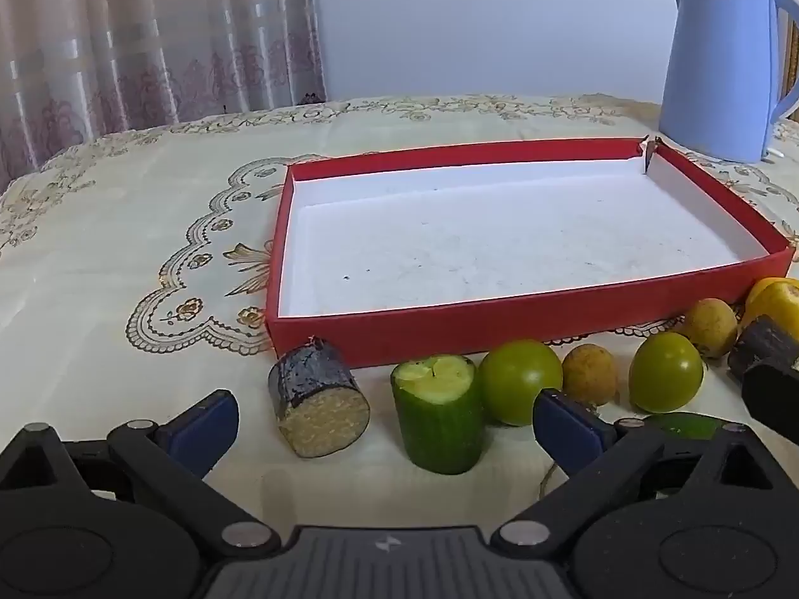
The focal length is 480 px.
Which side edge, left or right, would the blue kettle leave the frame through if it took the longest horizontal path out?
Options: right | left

left

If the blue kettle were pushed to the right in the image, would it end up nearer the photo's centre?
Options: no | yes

no

